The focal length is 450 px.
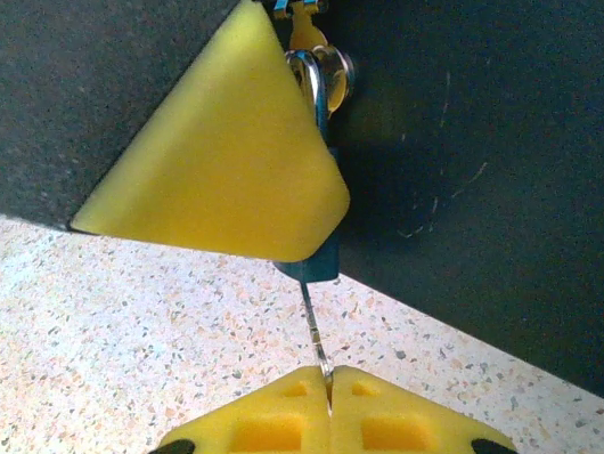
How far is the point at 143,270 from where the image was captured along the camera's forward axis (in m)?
0.260

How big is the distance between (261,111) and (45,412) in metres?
0.227

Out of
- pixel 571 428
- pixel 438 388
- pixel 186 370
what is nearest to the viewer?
pixel 571 428

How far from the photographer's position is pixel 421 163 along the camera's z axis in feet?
0.264

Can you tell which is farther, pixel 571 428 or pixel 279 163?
pixel 571 428

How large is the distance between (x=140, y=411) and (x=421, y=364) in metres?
0.124

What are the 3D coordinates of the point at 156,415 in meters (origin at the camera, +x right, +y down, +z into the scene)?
(-0.063, 0.081, 0.195)

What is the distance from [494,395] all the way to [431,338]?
0.030 metres

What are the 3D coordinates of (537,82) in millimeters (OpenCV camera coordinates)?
(33, -20, 61)

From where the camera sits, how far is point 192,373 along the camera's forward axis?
0.661ft

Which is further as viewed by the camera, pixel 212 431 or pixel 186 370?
pixel 186 370

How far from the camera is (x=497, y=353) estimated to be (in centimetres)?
15.6

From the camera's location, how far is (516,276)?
7.5cm

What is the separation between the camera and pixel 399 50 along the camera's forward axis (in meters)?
0.075

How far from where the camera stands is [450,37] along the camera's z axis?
67 mm

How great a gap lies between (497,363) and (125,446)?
155mm

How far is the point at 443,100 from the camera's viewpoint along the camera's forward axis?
2.85 inches
